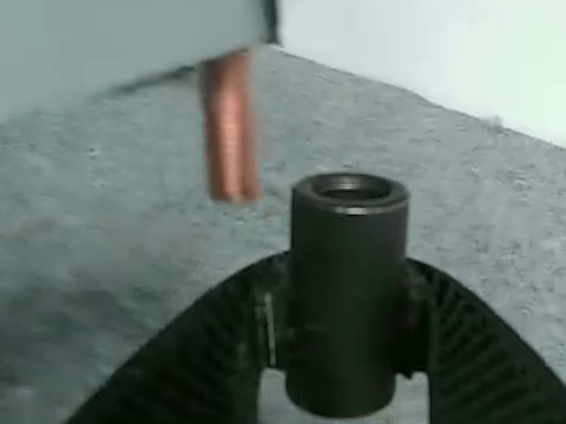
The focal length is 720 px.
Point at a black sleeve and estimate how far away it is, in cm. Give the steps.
Pixel: (349, 234)
Edges: (338, 418), (356, 171)
Span in pixels = √((356 − 338)² + (418 − 171)²) = 248 px
Physical span ≈ 4.0 cm
Distance from the camera = focal length × physical span ÷ span in pixels = 720 × 4.0 ÷ 248 = 11.6 cm
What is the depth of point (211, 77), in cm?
13.4
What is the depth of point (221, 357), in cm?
9.7
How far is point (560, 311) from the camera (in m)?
0.333
